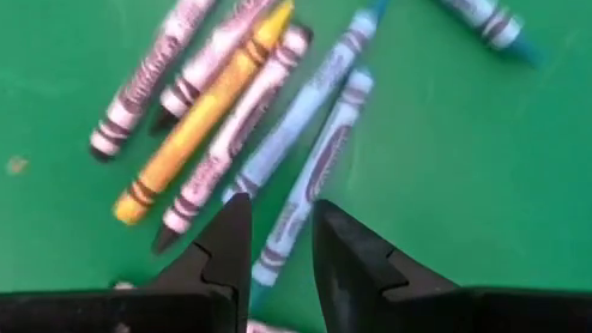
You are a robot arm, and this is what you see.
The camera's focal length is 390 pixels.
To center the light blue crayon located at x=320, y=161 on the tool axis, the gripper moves 1.4 cm to the right and 0.7 cm up.
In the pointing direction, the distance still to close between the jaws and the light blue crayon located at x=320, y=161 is 2.4 cm.
